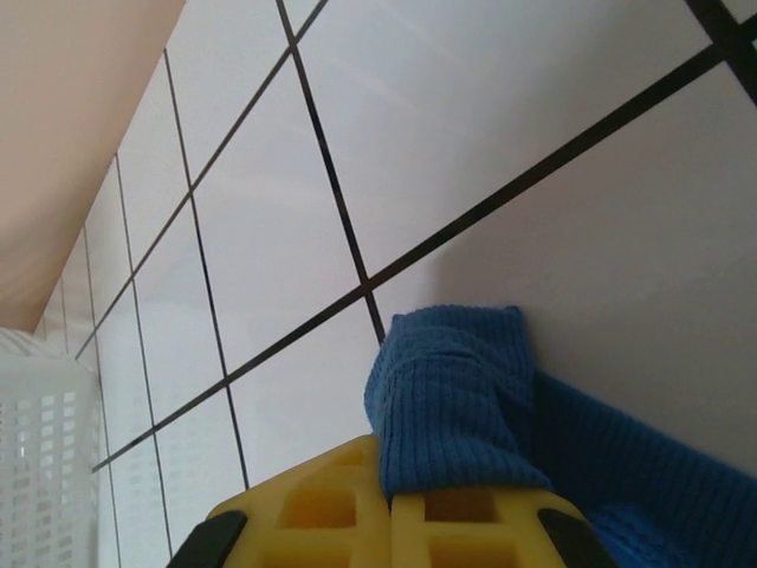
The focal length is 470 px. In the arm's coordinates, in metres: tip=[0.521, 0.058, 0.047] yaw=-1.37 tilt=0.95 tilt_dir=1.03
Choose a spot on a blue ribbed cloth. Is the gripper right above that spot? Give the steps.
Blue ribbed cloth: pixel (464, 413)
Where the gripper would land: (478, 437)
Error right in the image ≈ 0.022 m (as if seen from straight overhead; perspective puts the point's pixel left of the landing spot)
Error up in the image ≈ 0.012 m
Image right, in the arm's axes = (cos(yaw), sin(yaw)) = (cos(-1.37), sin(-1.37)) = (0.199, -0.980)
Image up, in the arm's axes = (-sin(yaw), cos(yaw)) = (0.980, 0.199)
Move = error right · image right + error up · image up = 0.022 · (0.199, -0.980) + 0.012 · (0.980, 0.199) = (0.016, -0.019) m
New position = tip + move = (0.521, 0.058) + (0.016, -0.019) = (0.537, 0.039) m
Distance to move = √(0.016² + (-0.019)²) = 0.025 m
Lined up (within 0.02 m)? 0.025 ≥ 0.02, so no
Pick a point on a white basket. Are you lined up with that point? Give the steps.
White basket: pixel (49, 393)
Where the gripper would land: (478, 437)
Error right in the image ≈ -0.327 m
Error up in the image ≈ -0.006 m (as if seen from straight overhead; perspective puts the point's pixel above the landing spot)
Image right, in the arm's axes = (cos(yaw), sin(yaw)) = (cos(-1.37), sin(-1.37)) = (0.199, -0.980)
Image up, in the arm's axes = (-sin(yaw), cos(yaw)) = (0.980, 0.199)
Move = error right · image right + error up · image up = -0.327 · (0.199, -0.980) + (-0.006) · (0.980, 0.199) = (-0.071, 0.319) m
New position = tip + move = (0.521, 0.058) + (-0.071, 0.319) = (0.450, 0.377) m
Distance to move = √((-0.071)² + 0.319²) = 0.327 m
Lined up (within 0.02 m)? 0.327 ≥ 0.02, so no
